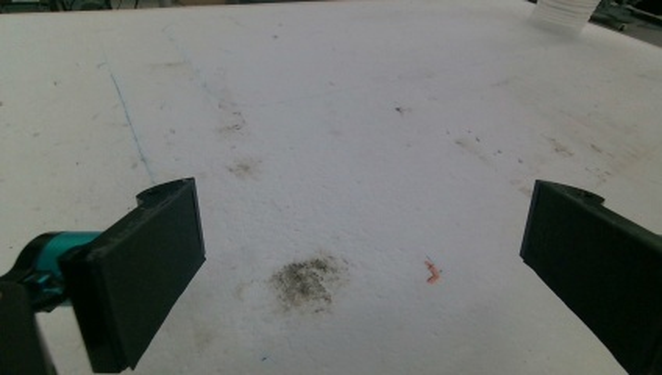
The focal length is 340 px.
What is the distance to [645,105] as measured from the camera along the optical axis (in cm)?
31.4

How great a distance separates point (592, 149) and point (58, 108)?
1.167 feet

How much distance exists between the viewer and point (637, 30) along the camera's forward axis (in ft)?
9.879

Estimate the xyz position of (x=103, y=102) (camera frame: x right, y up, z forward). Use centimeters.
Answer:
(-14.3, 5.4, 21.2)

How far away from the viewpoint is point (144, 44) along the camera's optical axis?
0.914 feet

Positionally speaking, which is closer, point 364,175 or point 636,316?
point 636,316

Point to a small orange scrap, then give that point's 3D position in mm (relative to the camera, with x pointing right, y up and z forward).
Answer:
(431, 271), at (44, -37, 149)

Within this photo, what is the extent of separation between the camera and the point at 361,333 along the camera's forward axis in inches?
4.93

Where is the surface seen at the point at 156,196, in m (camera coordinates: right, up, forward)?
(-0.042, -0.002, 0.082)

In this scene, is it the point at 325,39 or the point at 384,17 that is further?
the point at 384,17

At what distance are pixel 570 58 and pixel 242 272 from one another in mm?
441

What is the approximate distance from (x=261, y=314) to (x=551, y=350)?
0.112 m

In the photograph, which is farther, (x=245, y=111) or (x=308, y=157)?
(x=245, y=111)

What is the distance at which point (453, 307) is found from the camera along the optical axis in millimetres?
138

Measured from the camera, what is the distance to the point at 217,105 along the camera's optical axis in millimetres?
225

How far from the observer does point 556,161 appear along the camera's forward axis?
8.86 inches

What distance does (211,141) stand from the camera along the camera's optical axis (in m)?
0.196

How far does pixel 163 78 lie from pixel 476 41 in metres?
0.337
